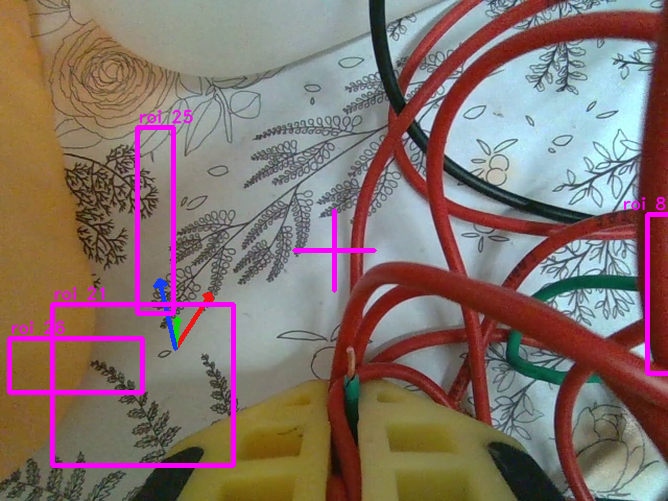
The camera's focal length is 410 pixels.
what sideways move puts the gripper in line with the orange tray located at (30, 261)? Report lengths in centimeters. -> 6.1 to the left
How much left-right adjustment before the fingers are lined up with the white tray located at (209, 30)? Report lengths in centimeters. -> 3.1 to the left
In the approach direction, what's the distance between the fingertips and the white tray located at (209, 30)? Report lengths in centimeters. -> 3.6
